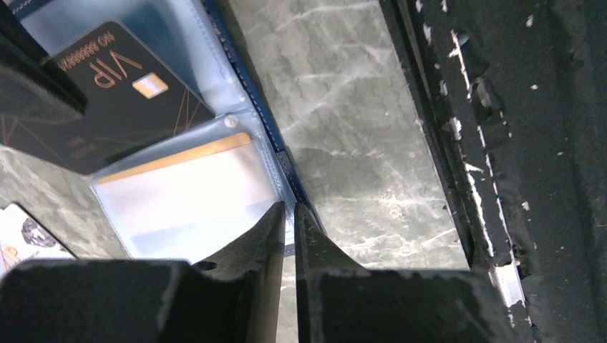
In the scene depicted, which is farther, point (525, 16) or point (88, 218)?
point (88, 218)

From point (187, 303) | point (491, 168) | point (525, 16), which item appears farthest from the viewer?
point (491, 168)

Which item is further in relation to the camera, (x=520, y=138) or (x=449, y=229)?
(x=449, y=229)

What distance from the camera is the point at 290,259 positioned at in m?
0.176

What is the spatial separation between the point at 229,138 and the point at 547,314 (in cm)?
18.9

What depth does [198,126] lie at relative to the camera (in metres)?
0.140

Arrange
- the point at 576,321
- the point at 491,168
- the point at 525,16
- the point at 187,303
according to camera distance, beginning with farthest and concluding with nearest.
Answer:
the point at 576,321
the point at 491,168
the point at 525,16
the point at 187,303

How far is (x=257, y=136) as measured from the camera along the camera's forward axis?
13.9 centimetres

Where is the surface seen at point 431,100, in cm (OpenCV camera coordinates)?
(5.4, -3.0, 12.7)

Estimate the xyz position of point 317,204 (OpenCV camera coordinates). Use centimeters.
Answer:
(0.8, 1.6, 15.8)

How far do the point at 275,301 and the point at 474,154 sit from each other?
10.2 cm

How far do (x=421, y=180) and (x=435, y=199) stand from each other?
0.49 inches

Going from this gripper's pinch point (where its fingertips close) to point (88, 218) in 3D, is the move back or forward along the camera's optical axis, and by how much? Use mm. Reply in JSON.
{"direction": "forward", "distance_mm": 38}

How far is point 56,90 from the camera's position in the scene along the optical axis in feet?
0.360

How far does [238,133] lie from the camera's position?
13.9cm

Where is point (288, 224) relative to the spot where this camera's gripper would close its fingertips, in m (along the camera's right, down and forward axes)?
(-0.001, 0.008, 0.009)

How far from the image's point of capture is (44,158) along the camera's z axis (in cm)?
14.0

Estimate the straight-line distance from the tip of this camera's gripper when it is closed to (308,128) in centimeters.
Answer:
4.0

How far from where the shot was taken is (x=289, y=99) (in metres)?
0.136

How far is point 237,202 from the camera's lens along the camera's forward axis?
154 millimetres

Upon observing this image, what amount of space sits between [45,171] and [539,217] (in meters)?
0.261

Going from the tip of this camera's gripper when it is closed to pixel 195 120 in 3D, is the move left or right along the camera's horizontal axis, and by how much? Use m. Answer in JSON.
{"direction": "left", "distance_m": 0.042}

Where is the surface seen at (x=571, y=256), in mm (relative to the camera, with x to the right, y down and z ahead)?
(129, 40, 147)

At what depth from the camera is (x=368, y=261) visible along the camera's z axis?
0.168 metres

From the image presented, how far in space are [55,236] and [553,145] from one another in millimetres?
280

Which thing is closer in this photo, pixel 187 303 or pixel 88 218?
pixel 187 303
